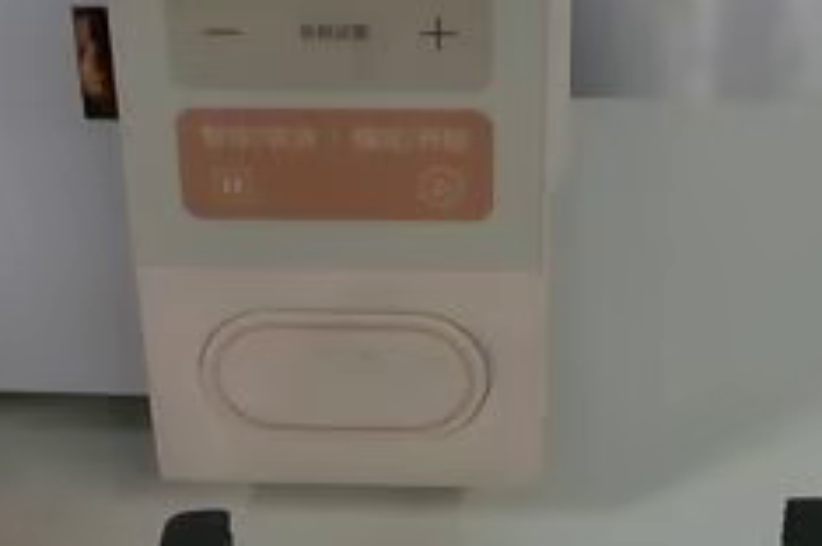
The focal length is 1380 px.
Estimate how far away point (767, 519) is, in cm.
29.8
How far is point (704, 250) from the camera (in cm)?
40.2
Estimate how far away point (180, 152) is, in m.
0.26
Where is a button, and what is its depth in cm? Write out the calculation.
Location: (400, 376)
Opposite edges: (204, 372), (487, 372)
Size in pixels = 487 - 204 = 283 px
Physical size ≈ 5.7 cm
Depth = focal length × physical size / size in pixels = 1380 × 5.7 / 283 = 27.8 cm
